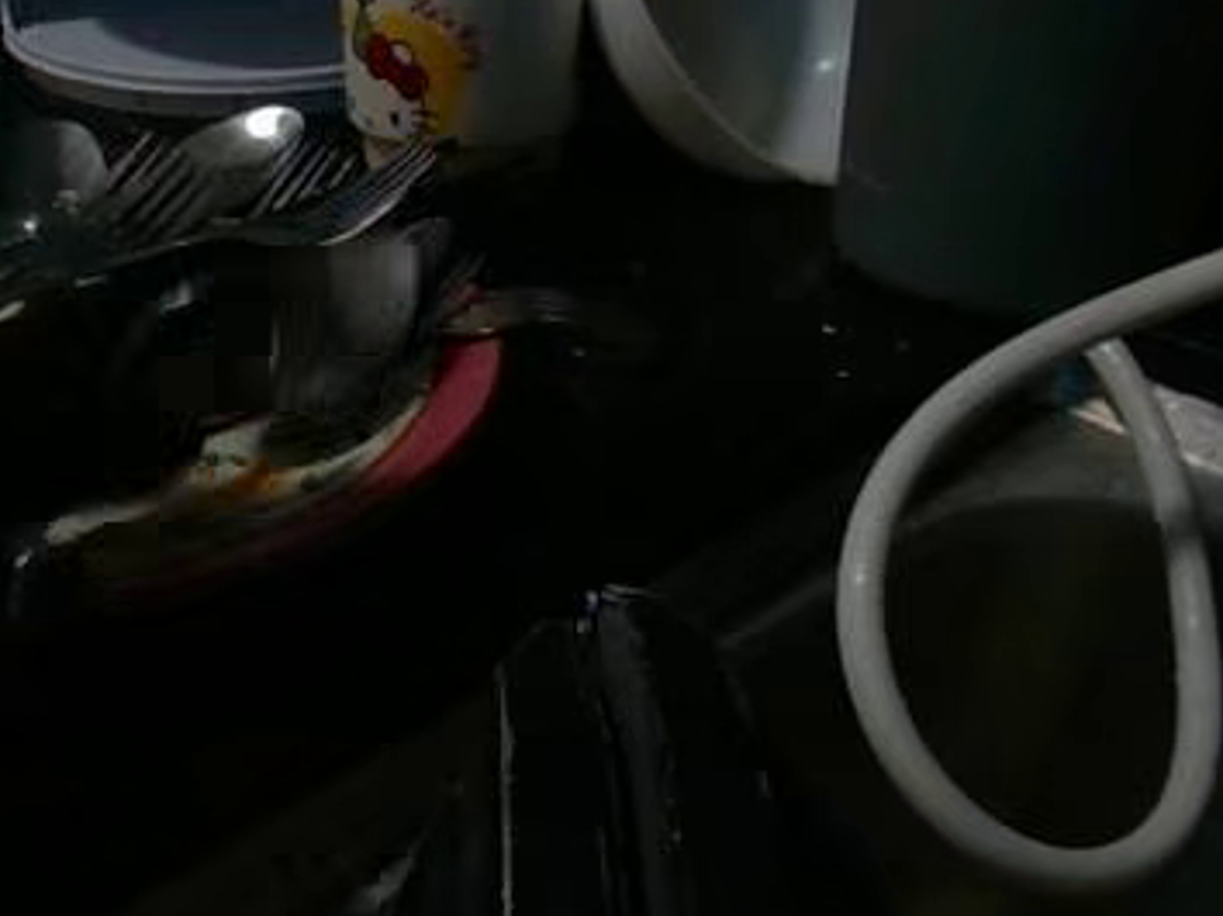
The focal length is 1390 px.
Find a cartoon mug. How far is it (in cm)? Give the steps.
Location: (464, 15)
Edge pixels: (347, 38), (575, 38)
Span in the image = 575 - 347 = 228 px
Physical span: about 7.6 cm
Distance from the camera = focal length * physical span / span in the image = 1390 * 7.6 / 228 = 46.3 cm
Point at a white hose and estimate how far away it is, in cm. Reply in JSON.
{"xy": [1086, 330], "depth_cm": 32.5}
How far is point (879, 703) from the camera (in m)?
0.300
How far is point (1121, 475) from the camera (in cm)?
39.5
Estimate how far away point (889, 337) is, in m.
0.404
